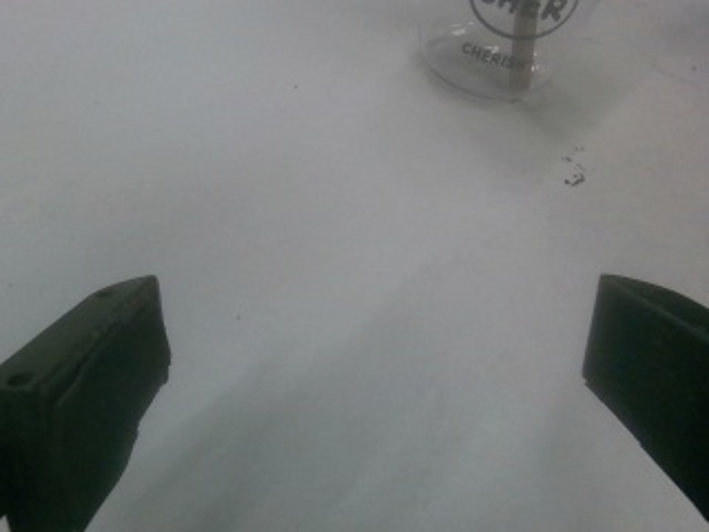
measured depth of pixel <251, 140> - 19 cm
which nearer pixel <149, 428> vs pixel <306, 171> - Pixel <149, 428>
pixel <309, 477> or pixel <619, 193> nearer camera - Pixel <309, 477>
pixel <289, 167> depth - 19 cm
